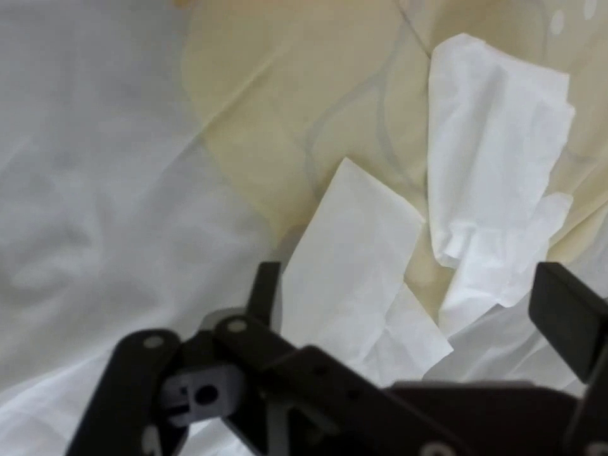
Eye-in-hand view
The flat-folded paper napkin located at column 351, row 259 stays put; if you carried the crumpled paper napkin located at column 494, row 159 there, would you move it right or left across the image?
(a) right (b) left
(b)

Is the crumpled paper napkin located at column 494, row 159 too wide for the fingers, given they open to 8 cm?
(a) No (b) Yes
(a)

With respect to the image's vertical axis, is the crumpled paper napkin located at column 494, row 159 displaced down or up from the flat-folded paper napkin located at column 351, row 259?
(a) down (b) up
(b)

